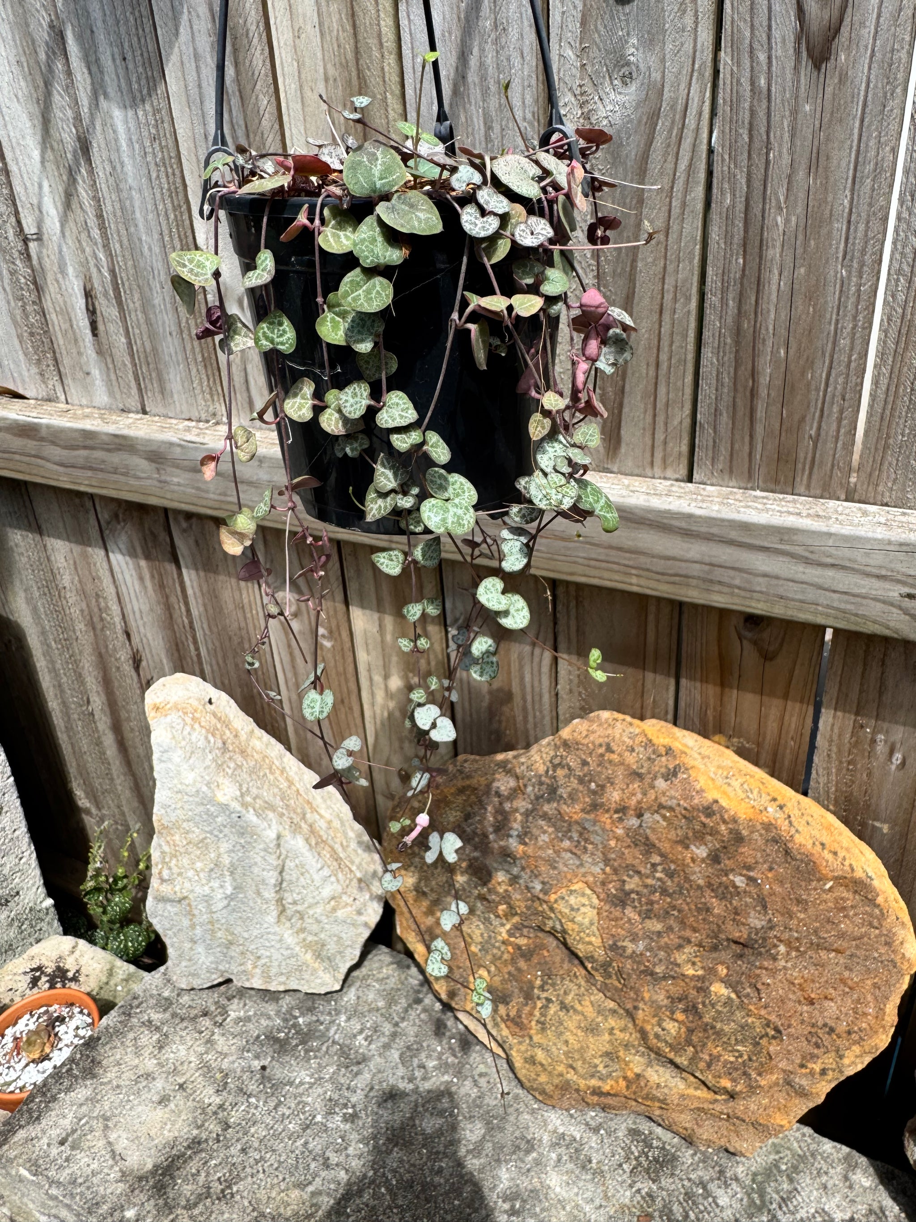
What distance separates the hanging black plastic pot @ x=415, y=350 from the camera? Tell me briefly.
Approximately 49.8 centimetres.
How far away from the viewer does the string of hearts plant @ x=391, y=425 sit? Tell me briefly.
The string of hearts plant @ x=391, y=425 sits about 49.0 centimetres away.
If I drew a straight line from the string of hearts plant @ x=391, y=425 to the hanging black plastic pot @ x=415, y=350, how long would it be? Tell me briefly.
3.4 centimetres or so.
